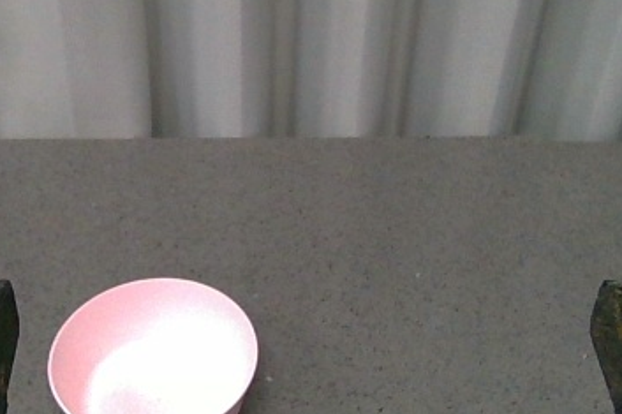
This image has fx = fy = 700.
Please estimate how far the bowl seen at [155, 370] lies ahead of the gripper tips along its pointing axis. Approx. 0.230 m
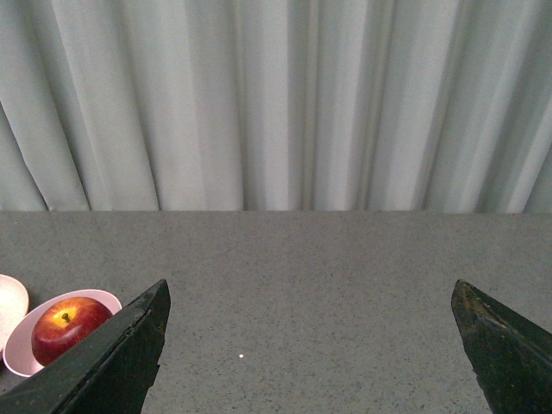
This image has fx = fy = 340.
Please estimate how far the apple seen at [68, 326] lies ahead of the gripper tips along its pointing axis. Approx. 0.167 m
